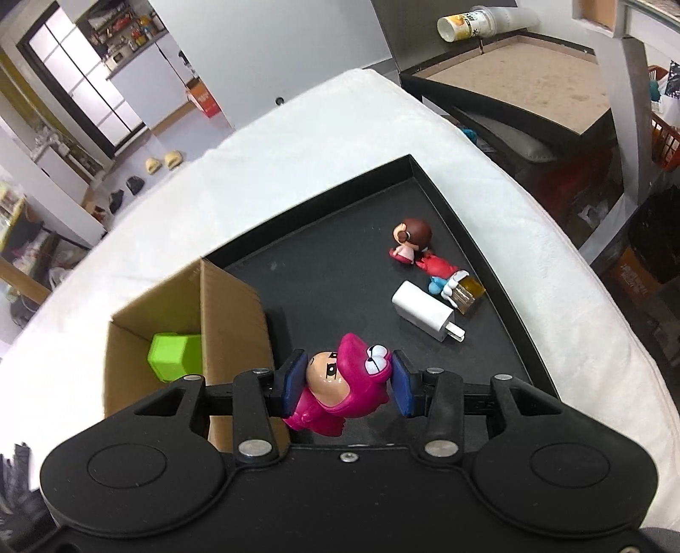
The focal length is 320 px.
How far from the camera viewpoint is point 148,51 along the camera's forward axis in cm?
143.3

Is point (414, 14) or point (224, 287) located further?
point (414, 14)

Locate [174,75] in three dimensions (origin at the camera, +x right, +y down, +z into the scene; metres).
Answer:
(-1.257, -1.484, 1.677)

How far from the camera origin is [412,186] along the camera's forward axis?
0.311 metres

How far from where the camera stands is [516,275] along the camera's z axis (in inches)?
9.09

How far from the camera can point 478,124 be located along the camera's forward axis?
0.368m

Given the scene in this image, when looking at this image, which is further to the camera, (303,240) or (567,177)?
(567,177)

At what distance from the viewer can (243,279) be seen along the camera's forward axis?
0.328m

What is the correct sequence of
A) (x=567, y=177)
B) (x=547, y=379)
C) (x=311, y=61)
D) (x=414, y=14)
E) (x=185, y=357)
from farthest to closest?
(x=311, y=61) > (x=414, y=14) > (x=567, y=177) > (x=185, y=357) > (x=547, y=379)

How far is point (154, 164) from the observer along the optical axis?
157.5cm

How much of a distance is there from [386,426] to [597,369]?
0.544ft

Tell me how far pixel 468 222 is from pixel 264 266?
0.681ft

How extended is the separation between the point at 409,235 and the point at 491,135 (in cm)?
22.6

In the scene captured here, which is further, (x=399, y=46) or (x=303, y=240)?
(x=399, y=46)

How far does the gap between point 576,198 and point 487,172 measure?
1.057 ft

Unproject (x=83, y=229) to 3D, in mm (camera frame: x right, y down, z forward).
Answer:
(-1460, -289, 1271)

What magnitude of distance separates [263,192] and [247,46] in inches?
43.39

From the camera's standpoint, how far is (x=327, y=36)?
3.533 feet

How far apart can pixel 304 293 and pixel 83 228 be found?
175.4 cm

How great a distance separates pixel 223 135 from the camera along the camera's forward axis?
4.820 ft

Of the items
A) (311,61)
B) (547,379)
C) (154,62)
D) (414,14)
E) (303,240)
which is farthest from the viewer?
(154,62)

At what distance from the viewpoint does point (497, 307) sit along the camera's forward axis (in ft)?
0.740

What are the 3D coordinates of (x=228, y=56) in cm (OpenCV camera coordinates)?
(-50.5, -94.2, 101.5)
